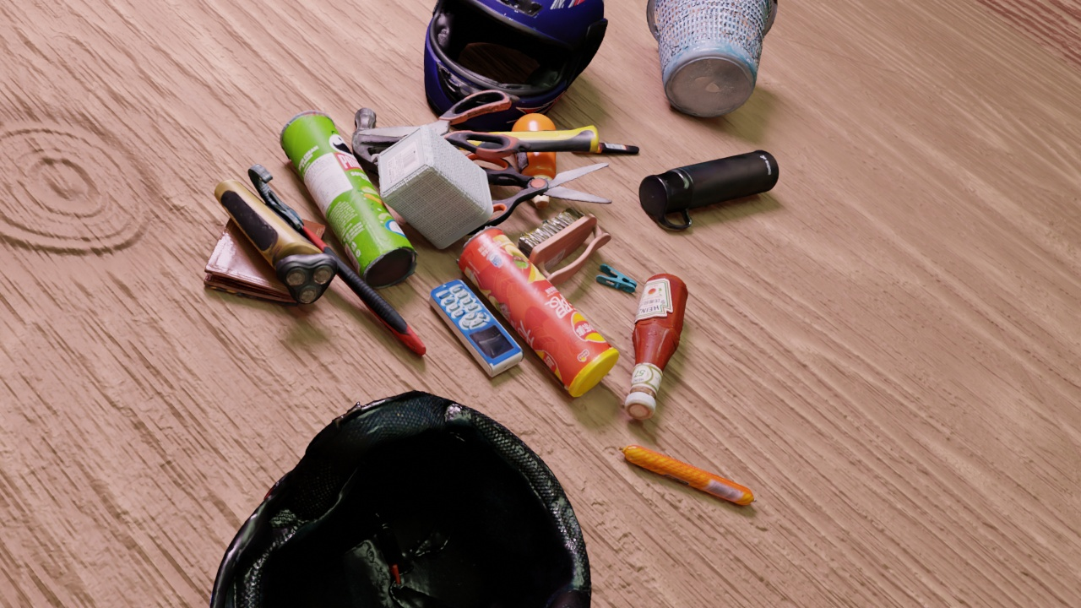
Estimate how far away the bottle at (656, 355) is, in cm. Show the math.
Edge pixels: (667, 273), (637, 420)
Real span parallel to the image plane ≈ 17.9 cm
Span in pixels = √((667 − 637)² + (420 − 273)²) = 150 px
Focal length ≈ 770 px
Depth = focal length × real span / span in pixels = 770 × 17.9 / 150 = 91.9 cm
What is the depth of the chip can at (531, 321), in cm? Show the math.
Edge pixels: (466, 241), (600, 380)
Real span parallel to the image plane ≈ 22.2 cm
Span in pixels = √((600 − 466)² + (380 − 241)²) = 193 px
Depth = focal length × real span / span in pixels = 770 × 22.2 / 193 = 88.6 cm
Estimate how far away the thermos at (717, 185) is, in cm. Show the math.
Edge pixels: (641, 207), (779, 168)
Real span parallel to the image plane ≈ 21.7 cm
Span in pixels = √((779 − 641)² + (207 − 168)²) = 143 px
Depth = focal length × real span / span in pixels = 770 × 21.7 / 143 = 116.8 cm
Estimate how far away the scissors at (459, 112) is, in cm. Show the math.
Edge pixels: (357, 158), (510, 95)
Real span parallel to the image plane ≈ 21.3 cm
Span in pixels = √((510 − 357)² + (158 − 95)²) = 165 px
Depth = focal length × real span / span in pixels = 770 × 21.3 / 165 = 99.4 cm
